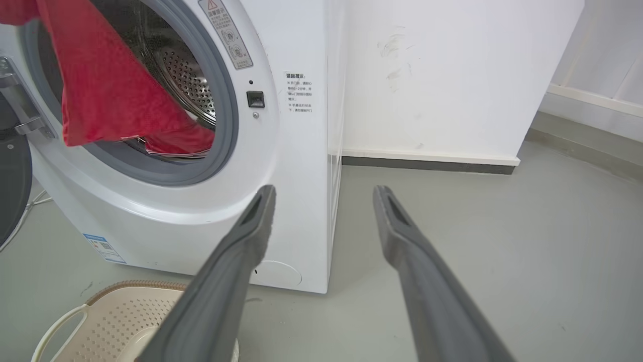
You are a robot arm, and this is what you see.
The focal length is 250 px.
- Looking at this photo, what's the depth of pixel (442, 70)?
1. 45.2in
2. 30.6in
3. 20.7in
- 2
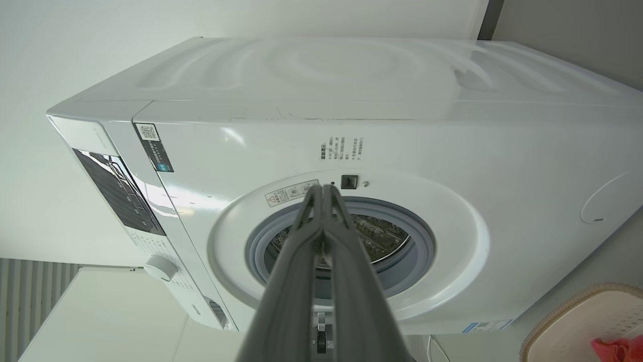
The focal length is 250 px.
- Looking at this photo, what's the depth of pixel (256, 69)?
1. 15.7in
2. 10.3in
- 1
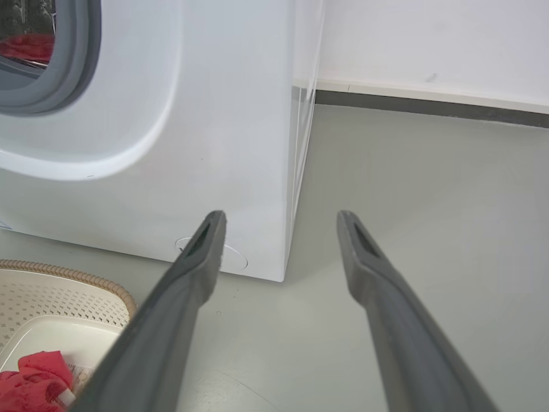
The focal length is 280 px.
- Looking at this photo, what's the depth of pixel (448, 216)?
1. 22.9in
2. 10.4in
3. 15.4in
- 1
